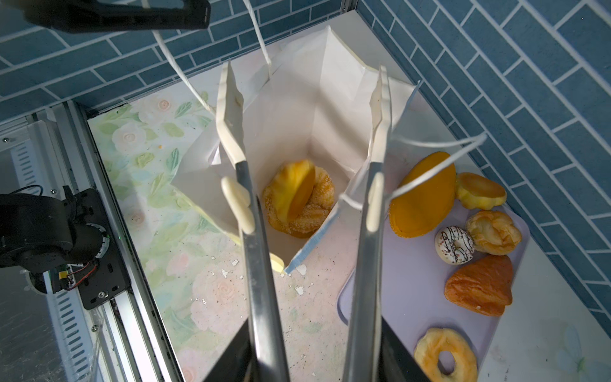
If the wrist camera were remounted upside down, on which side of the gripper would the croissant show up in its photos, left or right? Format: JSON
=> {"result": "left"}
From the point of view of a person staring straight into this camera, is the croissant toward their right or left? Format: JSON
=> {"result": "left"}
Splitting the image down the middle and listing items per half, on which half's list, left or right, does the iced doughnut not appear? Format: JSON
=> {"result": "left"}
